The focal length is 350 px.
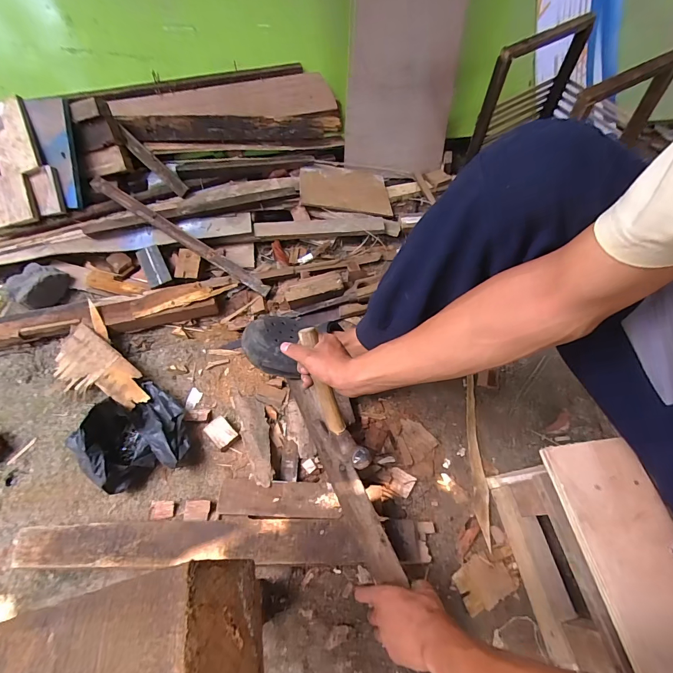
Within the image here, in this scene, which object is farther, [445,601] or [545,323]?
[445,601]

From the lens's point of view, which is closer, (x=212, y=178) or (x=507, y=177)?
(x=507, y=177)

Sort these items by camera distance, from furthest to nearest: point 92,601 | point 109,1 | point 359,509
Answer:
point 109,1 → point 359,509 → point 92,601

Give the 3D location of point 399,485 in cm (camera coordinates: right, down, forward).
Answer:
(11.7, 27.8, 65.7)

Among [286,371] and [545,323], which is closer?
[545,323]

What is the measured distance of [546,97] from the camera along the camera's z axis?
1.088 meters

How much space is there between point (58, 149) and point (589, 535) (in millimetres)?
1246

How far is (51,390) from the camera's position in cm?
71.1

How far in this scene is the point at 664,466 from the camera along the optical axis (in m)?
0.354

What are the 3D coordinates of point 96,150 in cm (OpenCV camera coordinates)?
(-59.6, -46.3, 87.8)

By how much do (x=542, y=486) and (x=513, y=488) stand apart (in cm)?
13.9

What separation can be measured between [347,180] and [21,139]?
0.792m

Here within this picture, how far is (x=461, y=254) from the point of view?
14.79 inches

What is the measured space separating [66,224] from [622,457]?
1.180 meters

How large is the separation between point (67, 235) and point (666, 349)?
1.125 m

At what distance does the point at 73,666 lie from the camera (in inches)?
5.71

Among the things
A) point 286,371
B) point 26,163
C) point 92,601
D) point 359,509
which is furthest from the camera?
point 26,163

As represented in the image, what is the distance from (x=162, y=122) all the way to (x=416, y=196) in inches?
29.13

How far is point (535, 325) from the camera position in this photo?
32.0 centimetres

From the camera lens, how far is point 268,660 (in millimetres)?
508

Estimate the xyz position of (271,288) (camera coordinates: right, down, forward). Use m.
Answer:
(-0.163, -0.121, 0.890)

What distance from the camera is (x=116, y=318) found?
78.0 cm

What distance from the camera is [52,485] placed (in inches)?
24.63
